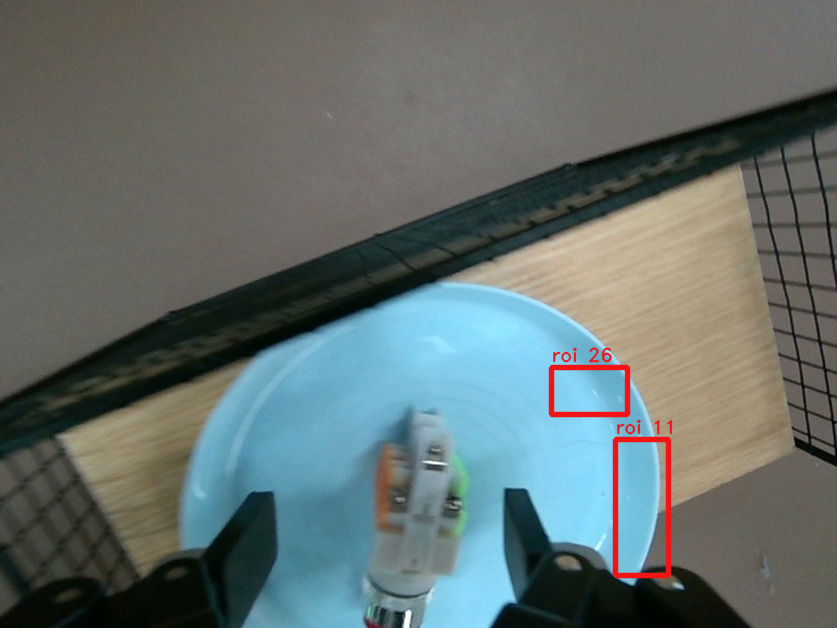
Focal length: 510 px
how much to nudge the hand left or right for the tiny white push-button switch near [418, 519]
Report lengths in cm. The horizontal offset in the image from the tool tip to the tiny white push-button switch near [418, 519] is 0.9cm right.
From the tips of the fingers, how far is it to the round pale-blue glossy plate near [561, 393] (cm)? Right now, the round pale-blue glossy plate near [561, 393] is 8.3cm from the gripper tips.
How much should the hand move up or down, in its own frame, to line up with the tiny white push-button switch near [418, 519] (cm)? The TCP, moving up or down in the tool frame to center on the tiny white push-button switch near [418, 519], needs to go 0.7cm down.
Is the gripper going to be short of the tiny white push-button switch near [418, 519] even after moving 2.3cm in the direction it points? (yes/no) No.
